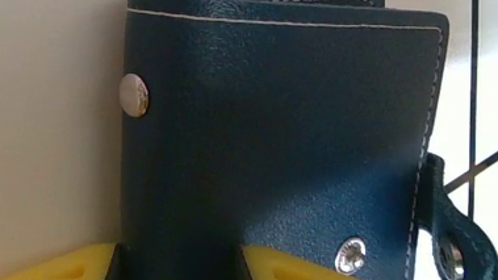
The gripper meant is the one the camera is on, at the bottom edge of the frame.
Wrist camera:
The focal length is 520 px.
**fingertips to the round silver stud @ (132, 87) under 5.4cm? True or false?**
True

